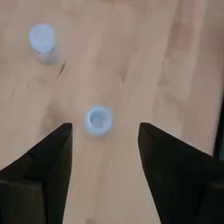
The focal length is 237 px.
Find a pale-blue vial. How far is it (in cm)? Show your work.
Location: (99, 120)
Edge pixels: (98, 106), (98, 136)
Apparent size = 136 − 106 = 30 px
Physical size ≈ 3.4 cm
Depth = focal length × physical size / apparent size = 237 × 3.4 / 30 = 26.9 cm
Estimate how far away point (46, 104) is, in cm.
32.7
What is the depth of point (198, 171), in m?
0.06
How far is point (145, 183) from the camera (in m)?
0.31
